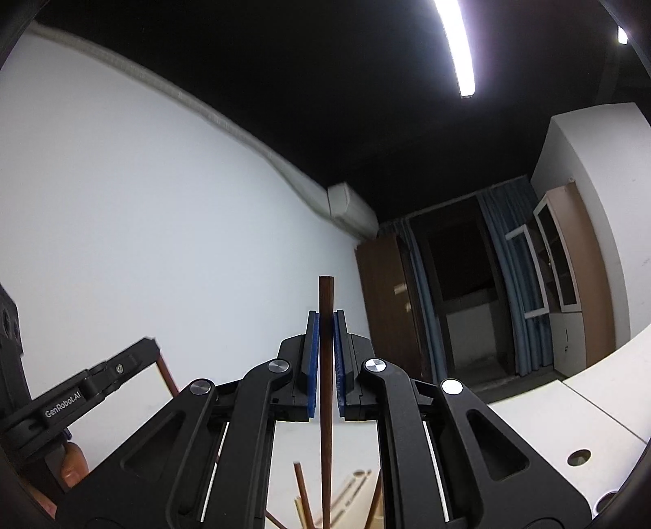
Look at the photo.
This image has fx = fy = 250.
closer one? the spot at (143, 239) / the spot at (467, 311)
the spot at (143, 239)
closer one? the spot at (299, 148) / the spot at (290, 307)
the spot at (290, 307)
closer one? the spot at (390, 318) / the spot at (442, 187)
the spot at (390, 318)
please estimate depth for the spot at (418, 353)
roughly 188 cm
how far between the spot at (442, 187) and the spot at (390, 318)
roughly 159 cm
